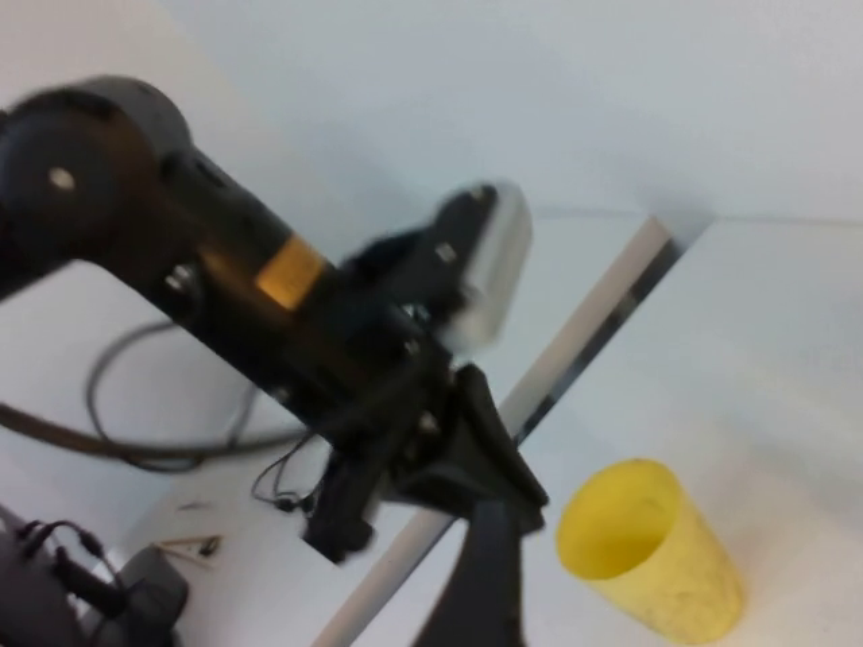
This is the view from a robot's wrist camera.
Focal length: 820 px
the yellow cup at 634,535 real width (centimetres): 6.7
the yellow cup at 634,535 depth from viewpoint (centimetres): 47.1
